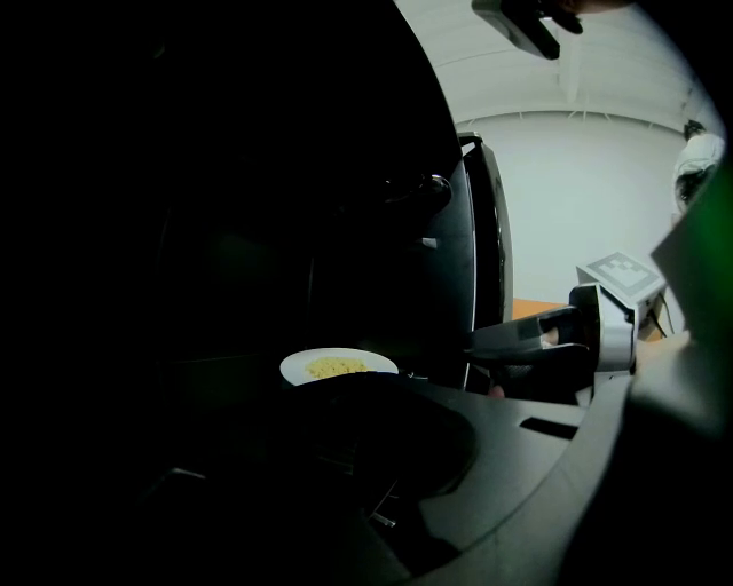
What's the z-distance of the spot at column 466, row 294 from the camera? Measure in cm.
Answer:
~19.6 cm.
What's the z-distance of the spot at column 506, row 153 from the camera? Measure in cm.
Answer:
~109.8 cm.
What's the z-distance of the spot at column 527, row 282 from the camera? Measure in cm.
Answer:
~102.9 cm.
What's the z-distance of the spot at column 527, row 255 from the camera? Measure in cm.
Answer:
~103.8 cm.
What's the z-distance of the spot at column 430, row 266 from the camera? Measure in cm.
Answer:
~22.1 cm.
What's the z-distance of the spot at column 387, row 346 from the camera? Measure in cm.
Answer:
~25.4 cm.
